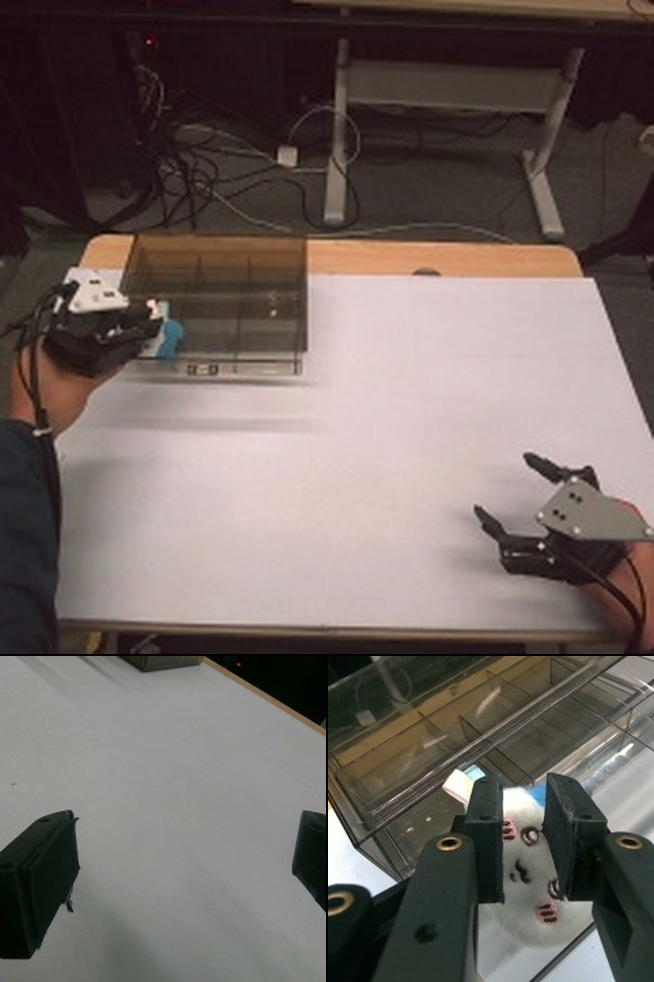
What distance separates point column 613, row 826 from the camera? Use a full sentence. From the viewpoint of this photo, point column 613, row 826 is 21.1 centimeters away.
What distance separates point column 649, row 702 from the camera? Use a full sentence. From the viewpoint of this photo, point column 649, row 702 is 17.1 centimeters away.
What distance separates point column 540, row 969 from the camera? Use a full sentence. From the viewpoint of this photo, point column 540, row 969 is 17.0 centimeters away.
What distance separates point column 575, row 955 from the camera? Use a full sentence. From the viewpoint of this photo, point column 575, row 955 is 17.1 centimeters away.
